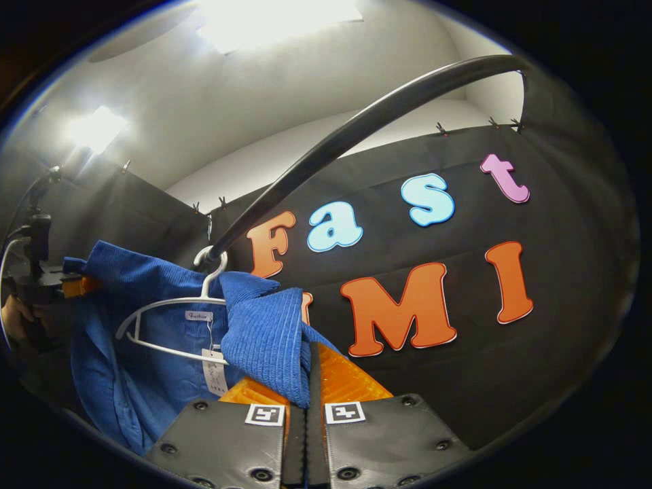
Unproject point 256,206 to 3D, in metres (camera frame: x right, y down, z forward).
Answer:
(-0.066, -0.042, 0.200)

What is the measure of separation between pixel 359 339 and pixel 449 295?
361 mm

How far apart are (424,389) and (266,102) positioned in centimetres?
223.3

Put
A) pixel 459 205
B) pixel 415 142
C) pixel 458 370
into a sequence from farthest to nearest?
pixel 415 142 > pixel 459 205 > pixel 458 370

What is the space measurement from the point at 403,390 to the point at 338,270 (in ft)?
1.920

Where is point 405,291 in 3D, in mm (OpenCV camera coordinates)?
(281, 180, 709)

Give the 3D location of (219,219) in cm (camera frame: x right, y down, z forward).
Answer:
(-68.0, -18.5, 126.7)

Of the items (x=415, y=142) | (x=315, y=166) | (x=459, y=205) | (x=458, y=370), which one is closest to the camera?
(x=315, y=166)

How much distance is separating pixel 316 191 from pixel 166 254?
87.7 cm

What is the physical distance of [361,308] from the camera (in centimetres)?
75.0

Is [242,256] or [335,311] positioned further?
[242,256]

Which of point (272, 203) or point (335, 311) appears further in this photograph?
point (335, 311)

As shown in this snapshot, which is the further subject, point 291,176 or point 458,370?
point 458,370

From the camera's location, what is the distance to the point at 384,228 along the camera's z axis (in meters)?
0.828

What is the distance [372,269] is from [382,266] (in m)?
0.041

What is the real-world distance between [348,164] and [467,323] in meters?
0.965

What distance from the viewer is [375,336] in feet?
2.279

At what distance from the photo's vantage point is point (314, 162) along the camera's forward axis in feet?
0.519

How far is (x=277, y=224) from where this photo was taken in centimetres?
106.2

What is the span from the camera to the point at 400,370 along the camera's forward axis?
612 millimetres

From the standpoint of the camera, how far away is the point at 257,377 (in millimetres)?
85

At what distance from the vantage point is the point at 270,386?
80 millimetres

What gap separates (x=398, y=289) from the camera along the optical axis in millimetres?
720
